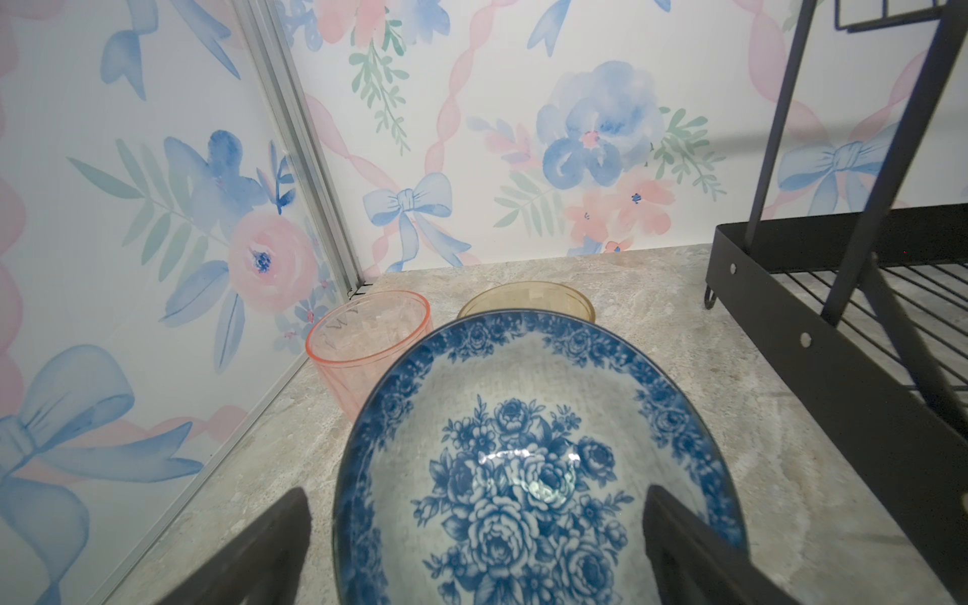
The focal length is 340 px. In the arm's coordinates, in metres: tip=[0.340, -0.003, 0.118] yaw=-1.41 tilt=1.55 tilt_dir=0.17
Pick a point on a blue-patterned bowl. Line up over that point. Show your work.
Blue-patterned bowl: pixel (522, 427)
Spot straight below the gripper: below the image
Error right in the image ≈ 0.017 m
Error up in the image ≈ 0.042 m
Image right, in the arm's axes = (cos(yaw), sin(yaw)) = (cos(-1.41), sin(-1.41)) = (0.160, -0.987)
Image up, in the arm's axes = (-sin(yaw), cos(yaw)) = (0.987, 0.160)
Move = error right × image right + error up × image up = 0.017 × (0.160, -0.987) + 0.042 × (0.987, 0.160) = (0.044, -0.010) m
Goal = tip + move = (0.340, -0.003) + (0.044, -0.010) = (0.384, -0.013) m
Length of the move = √(0.044² + (-0.010)²) = 0.045 m
Lined up already (within 0.02 m)? 0.045 ≥ 0.02, so no
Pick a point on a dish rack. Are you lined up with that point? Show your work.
Dish rack: pixel (842, 291)
Spot straight below the gripper: below the image
Error right in the image ≈ 0.192 m
Error up in the image ≈ 0.098 m
Image right, in the arm's axes = (cos(yaw), sin(yaw)) = (cos(-1.41), sin(-1.41)) = (0.160, -0.987)
Image up, in the arm's axes = (-sin(yaw), cos(yaw)) = (0.987, 0.160)
Move = error right × image right + error up × image up = 0.192 × (0.160, -0.987) + 0.098 × (0.987, 0.160) = (0.127, -0.174) m
Goal = tip + move = (0.340, -0.003) + (0.127, -0.174) = (0.467, -0.177) m
Length of the move = √(0.127² + (-0.174)²) = 0.215 m
Lined up (within 0.02 m)? 0.215 ≥ 0.02, so no
